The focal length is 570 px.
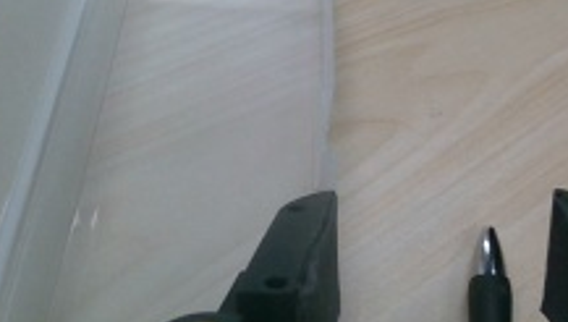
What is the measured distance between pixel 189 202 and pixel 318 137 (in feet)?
0.141

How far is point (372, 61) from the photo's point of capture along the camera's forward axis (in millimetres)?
197

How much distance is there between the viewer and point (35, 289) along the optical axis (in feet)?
0.494

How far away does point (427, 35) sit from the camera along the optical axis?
204mm

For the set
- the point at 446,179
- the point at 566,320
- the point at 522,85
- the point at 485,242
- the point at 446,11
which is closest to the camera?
the point at 566,320

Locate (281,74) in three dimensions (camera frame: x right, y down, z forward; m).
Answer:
(0.000, -0.028, 0.193)

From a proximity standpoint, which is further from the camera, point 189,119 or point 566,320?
point 189,119

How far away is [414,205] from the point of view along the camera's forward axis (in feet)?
0.541

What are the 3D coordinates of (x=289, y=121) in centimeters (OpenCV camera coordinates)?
(0.2, -1.2, 18.2)

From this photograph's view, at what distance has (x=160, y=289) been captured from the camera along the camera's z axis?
15.2cm

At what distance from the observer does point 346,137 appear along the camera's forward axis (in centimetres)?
17.9

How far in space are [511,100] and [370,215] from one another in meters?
0.069

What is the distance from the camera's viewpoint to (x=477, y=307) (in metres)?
0.139

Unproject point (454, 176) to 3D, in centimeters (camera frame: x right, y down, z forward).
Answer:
(5.3, 0.5, 17.0)

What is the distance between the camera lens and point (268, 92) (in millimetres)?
188

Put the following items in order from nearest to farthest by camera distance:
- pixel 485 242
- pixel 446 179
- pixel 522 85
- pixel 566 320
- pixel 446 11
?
1. pixel 566 320
2. pixel 485 242
3. pixel 446 179
4. pixel 522 85
5. pixel 446 11

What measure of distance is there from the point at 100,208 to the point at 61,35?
0.051 meters

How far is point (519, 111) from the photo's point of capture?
18.5 centimetres

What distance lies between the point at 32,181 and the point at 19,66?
0.030m

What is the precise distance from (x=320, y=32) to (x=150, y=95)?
0.061 metres

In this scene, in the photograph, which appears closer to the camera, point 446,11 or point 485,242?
point 485,242

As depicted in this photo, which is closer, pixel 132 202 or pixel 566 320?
pixel 566 320

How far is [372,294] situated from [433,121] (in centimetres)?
6.4
